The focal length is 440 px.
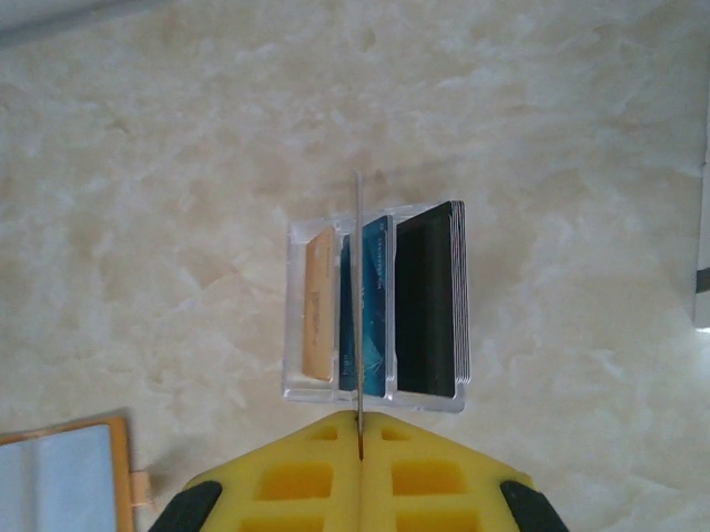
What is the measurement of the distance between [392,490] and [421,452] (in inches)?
0.40

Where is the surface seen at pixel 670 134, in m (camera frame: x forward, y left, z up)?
(0.253, -0.185, 0.080)

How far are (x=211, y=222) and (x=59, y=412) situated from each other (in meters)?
0.192

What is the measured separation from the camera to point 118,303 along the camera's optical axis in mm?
341

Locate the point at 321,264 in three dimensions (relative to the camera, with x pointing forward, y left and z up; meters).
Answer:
(0.261, 0.020, 0.004)

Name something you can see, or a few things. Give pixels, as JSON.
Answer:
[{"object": "card", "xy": [358, 278]}]

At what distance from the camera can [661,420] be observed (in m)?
0.229

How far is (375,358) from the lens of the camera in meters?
0.224

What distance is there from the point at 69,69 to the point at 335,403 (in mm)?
398

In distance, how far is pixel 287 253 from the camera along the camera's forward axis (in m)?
0.305

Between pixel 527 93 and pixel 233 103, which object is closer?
pixel 527 93

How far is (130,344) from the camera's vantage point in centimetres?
33.0

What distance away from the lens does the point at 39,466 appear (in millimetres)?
322

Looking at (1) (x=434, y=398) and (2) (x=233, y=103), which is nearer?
(1) (x=434, y=398)

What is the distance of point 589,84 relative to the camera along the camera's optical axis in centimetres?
27.2

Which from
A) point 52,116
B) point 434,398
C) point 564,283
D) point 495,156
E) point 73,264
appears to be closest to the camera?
point 434,398

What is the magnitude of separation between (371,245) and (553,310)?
0.114 meters

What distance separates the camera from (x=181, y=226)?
337 millimetres
